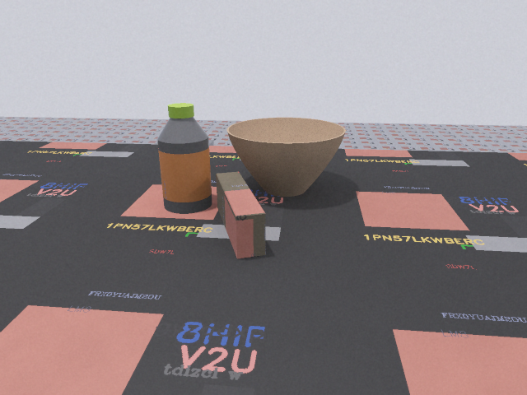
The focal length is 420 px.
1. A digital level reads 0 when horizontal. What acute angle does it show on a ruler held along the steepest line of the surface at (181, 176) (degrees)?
90
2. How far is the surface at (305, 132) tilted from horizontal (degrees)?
66
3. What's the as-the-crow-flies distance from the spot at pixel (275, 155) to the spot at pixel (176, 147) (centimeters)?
11.5
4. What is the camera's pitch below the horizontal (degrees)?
22
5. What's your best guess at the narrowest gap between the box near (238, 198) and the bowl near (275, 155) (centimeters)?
2.1
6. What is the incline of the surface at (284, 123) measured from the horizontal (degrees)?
73
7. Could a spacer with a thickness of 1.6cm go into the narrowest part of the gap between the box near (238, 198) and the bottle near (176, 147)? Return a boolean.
False
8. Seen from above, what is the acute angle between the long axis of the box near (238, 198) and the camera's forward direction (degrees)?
14
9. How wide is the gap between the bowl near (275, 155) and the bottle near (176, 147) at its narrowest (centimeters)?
2.9
